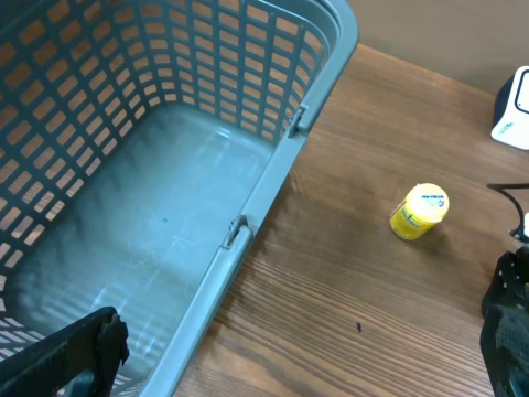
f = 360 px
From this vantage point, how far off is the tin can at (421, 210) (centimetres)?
48.1 centimetres.
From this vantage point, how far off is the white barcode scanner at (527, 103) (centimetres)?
63.1 centimetres.
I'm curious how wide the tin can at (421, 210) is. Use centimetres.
5.3 centimetres.
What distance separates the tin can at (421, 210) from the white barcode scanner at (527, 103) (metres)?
0.338 metres.
